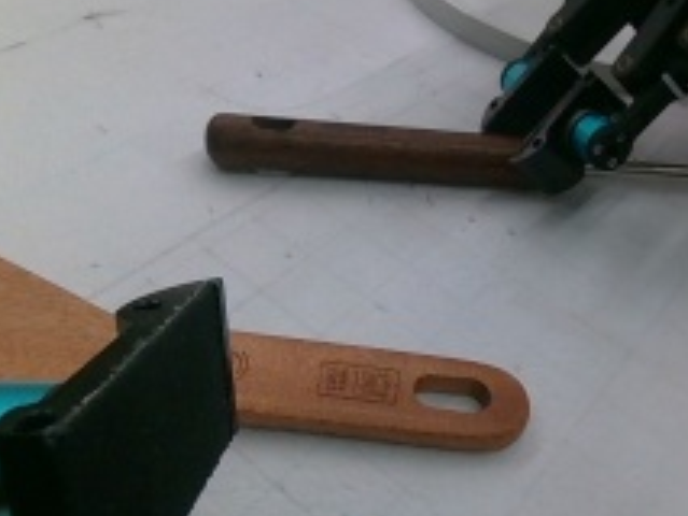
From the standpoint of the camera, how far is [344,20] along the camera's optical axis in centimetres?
32.8

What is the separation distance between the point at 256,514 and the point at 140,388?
0.317 feet

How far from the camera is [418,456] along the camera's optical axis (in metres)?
0.17

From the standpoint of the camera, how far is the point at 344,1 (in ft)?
1.12

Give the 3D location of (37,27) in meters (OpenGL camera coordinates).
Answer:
(-0.120, 0.092, -0.304)

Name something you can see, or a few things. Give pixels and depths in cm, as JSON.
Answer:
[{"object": "ladle", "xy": [447, 153], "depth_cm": 24.1}, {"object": "spatula", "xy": [11, 340], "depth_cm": 18.7}]

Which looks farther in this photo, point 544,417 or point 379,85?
point 379,85

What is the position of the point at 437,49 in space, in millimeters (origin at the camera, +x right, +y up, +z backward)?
(43, 94, -317)

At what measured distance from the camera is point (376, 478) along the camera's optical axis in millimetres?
170

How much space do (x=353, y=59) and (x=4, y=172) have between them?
140 mm

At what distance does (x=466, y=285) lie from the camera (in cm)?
21.7

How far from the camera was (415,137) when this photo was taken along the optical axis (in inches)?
9.56

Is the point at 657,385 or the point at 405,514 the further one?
the point at 657,385

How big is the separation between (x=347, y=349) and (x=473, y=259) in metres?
0.06

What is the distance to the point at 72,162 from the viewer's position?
247 millimetres

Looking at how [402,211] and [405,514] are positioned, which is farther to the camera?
[402,211]

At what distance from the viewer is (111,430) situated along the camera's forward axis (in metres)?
0.07

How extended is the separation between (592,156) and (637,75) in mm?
29
